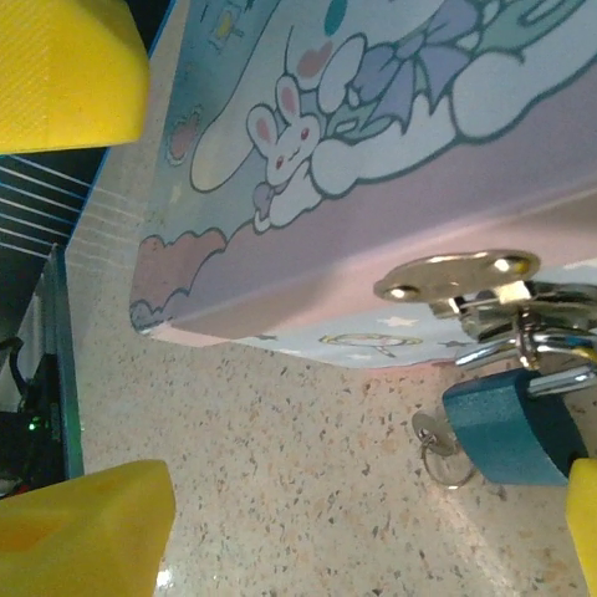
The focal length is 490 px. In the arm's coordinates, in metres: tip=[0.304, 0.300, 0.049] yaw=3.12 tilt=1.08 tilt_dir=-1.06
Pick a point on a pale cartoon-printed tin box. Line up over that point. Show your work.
Pale cartoon-printed tin box: at (352, 139)
Spot straight below the gripper: (482, 489)
Offset right in the image: about 0.031 m (measured in the arm's xy plane; from this camera angle, the point appears left of the landing spot)
Offset up in the image: about 0.042 m
Image right, in the arm's axes = (cos(yaw), sin(yaw)) = (cos(3.12), sin(3.12)) = (-1.000, 0.022)
Image up, in the arm's axes = (-sin(yaw), cos(yaw)) = (-0.022, -1.000)
Move = offset right * image right + offset up * image up = 0.031 * (-1.000, 0.022) + 0.042 * (-0.022, -1.000) = (-0.032, -0.041) m
New position = tip + move = (0.304, 0.300) + (-0.032, -0.041) = (0.272, 0.259) m
Length of the move = sqrt((-0.032)^2 + (-0.041)^2) = 0.052 m
Already lined up (within 0.02 m)? 0.052 >= 0.02, so no
